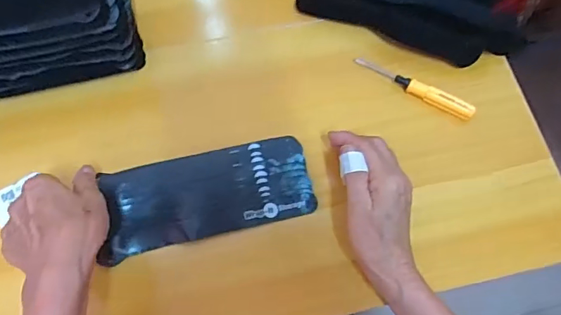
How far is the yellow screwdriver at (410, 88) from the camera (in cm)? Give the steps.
Edges: (354, 59), (474, 115)
True size parallel to the image plane ≈ 13.3 cm
Size in the image = √((474 - 354)² + (115 - 59)²) = 132 px
Focal length ≈ 480 px
Distance from the camera = focal length × true size / size in the image = 480 × 13.3 / 132 = 48.4 cm
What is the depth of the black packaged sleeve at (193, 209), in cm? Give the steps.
Edges: (96, 258), (317, 199)
True size parallel to the image plane ≈ 21.1 cm
Size in the image = √((317 - 96)² + (258 - 199)²) = 229 px
Distance from the camera = focal length × true size / size in the image = 480 × 21.1 / 229 = 44.2 cm
